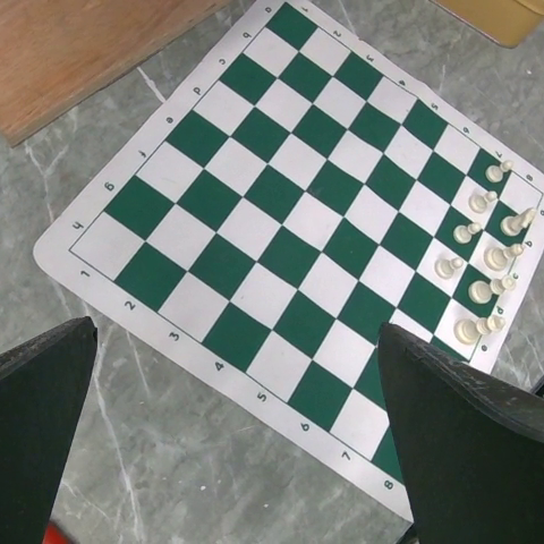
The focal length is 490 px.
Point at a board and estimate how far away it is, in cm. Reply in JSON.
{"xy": [251, 238], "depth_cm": 37.1}
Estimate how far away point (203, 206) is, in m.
0.368
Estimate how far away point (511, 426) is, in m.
0.073
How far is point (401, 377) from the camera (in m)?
0.125
